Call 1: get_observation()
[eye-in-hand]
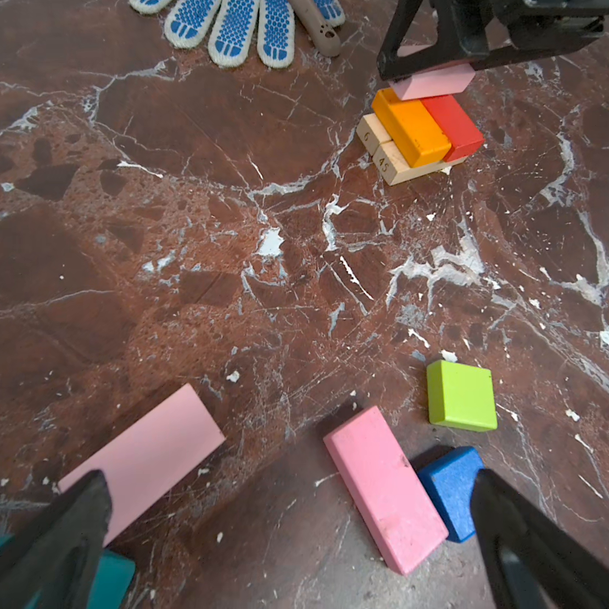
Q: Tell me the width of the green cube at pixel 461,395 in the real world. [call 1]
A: ~3.5 cm
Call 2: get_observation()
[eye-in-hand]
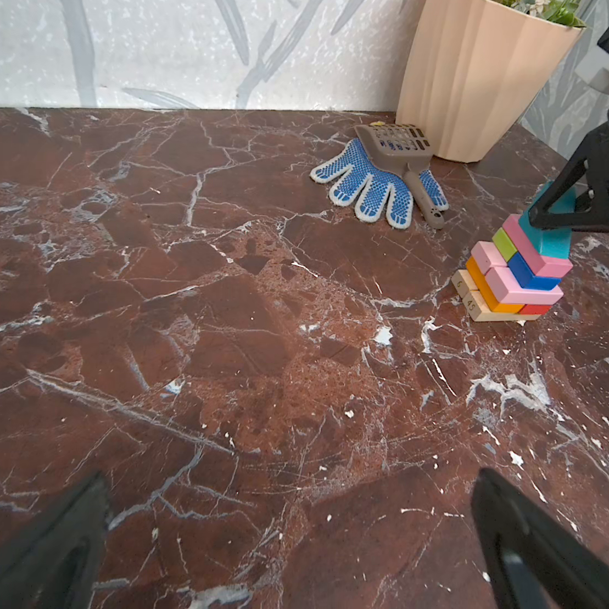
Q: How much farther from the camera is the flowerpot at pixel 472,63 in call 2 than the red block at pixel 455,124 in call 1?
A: 18.8 cm
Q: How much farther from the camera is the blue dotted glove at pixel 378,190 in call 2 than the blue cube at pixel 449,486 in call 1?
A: 27.3 cm
